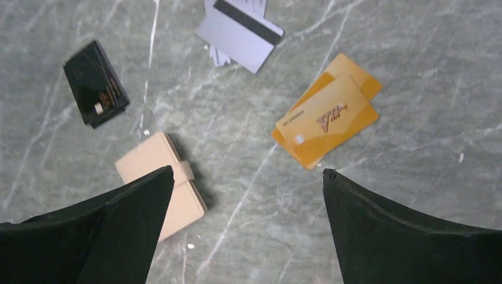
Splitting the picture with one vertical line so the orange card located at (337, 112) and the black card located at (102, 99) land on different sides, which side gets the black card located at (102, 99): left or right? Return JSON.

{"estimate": "left"}

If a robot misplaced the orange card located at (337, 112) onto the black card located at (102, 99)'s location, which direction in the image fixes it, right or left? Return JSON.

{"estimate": "right"}

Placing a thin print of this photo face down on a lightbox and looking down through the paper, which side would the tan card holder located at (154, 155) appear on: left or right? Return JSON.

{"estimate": "right"}

